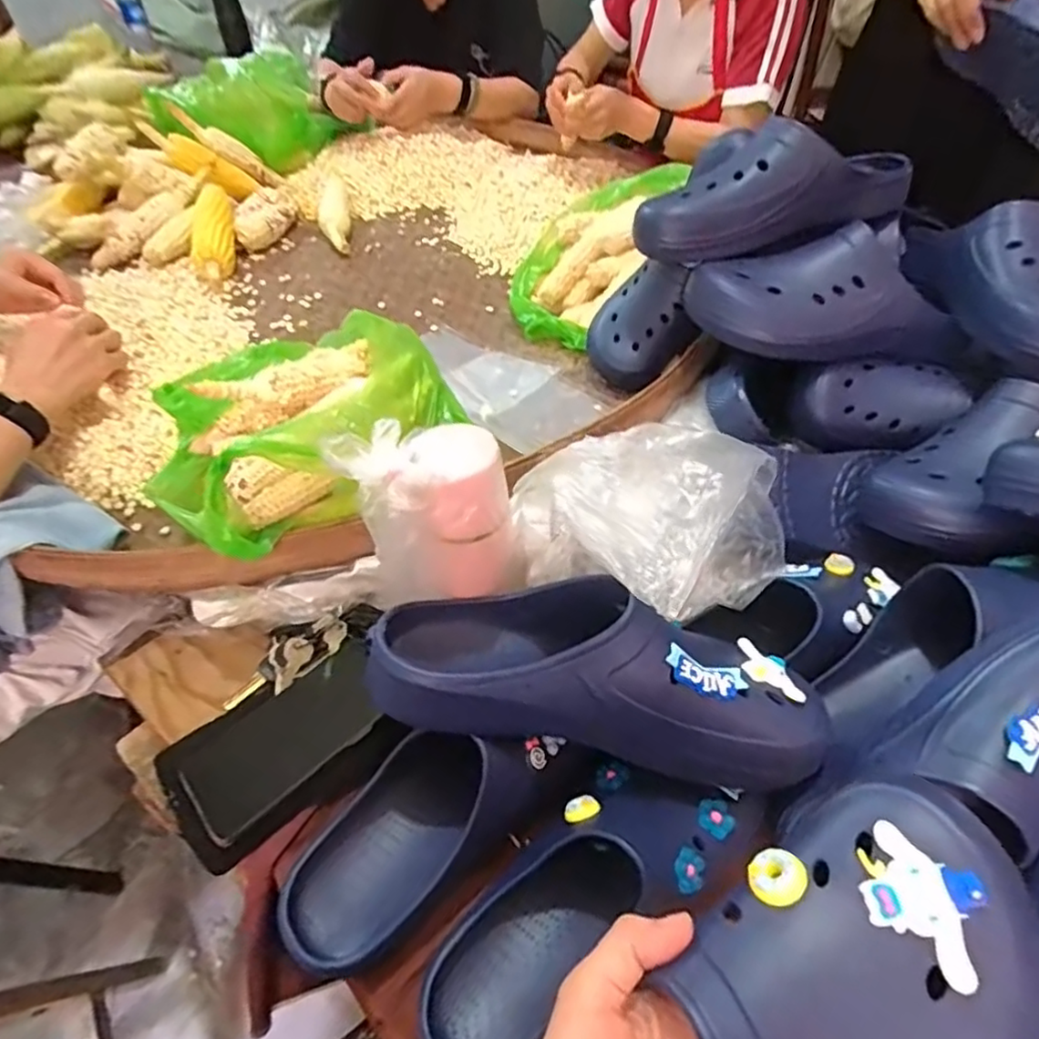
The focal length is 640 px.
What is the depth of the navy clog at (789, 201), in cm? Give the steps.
Opposite edges: (632, 236), (908, 158)
Actual size ≈ 29.5 cm
Size in the image = √((908 - 632)² + (236 - 158)²) = 287 px
Distance from the camera = focal length × actual size / size in the image = 640 × 29.5 / 287 = 65.8 cm
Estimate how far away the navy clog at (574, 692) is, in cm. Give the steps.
Opposite edges: (372, 631), (830, 725)
Actual size ≈ 31.4 cm
Size in the image = √((830 - 372)² + (725 - 631)²) = 468 px
Distance from the camera = focal length × actual size / size in the image = 640 × 31.4 / 468 = 42.9 cm
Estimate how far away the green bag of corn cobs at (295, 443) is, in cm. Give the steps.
Opposite edges: (144, 493), (438, 367)
Actual size ≈ 29.8 cm
Size in the image = √((438 - 144)² + (493 - 367)²) = 320 px
Distance from the camera = focal length × actual size / size in the image = 640 × 29.8 / 320 = 59.6 cm
